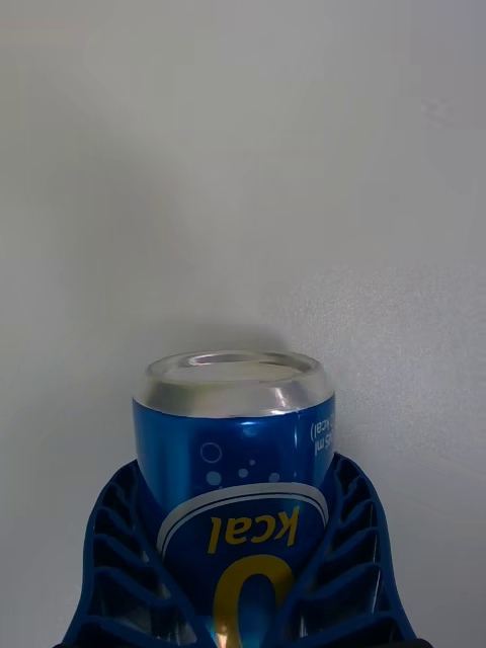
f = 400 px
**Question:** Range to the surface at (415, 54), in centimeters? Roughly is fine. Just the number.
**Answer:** 13

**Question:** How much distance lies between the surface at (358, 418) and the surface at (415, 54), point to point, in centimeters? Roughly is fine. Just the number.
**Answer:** 13

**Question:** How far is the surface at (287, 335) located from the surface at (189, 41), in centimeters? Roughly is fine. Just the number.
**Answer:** 11

